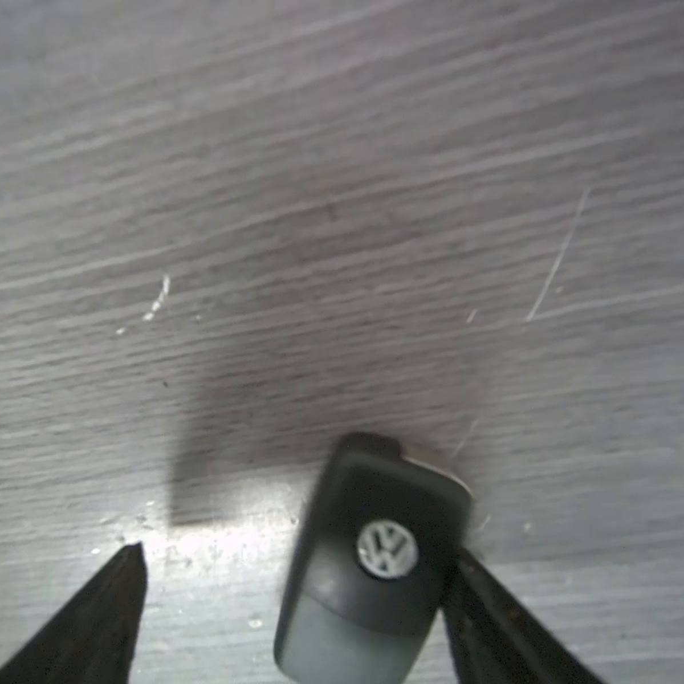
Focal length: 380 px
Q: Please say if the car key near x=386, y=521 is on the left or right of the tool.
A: Going by the photo, right.
